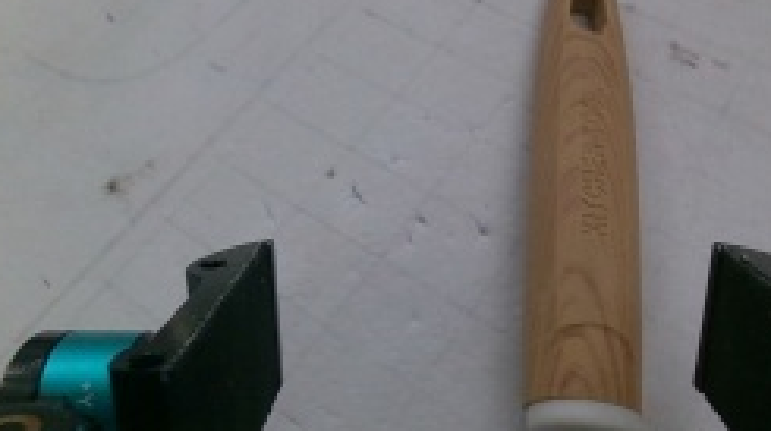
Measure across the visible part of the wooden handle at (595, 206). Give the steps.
Actual size ≈ 2.2 cm
Endpoints: (527, 206), (637, 206)
Size in the image = 637 - 527 = 110 px
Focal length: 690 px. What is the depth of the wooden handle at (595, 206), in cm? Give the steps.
Distance = focal length · actual size / size in the image = 690 · 2.2 / 110 = 13.8 cm
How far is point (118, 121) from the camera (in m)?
0.173
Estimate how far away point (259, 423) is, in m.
0.096
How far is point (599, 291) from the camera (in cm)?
12.6
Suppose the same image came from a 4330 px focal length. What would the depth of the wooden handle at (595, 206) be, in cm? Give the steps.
Distance = focal length · actual size / size in the image = 4330 · 2.2 / 110 = 86.6 cm
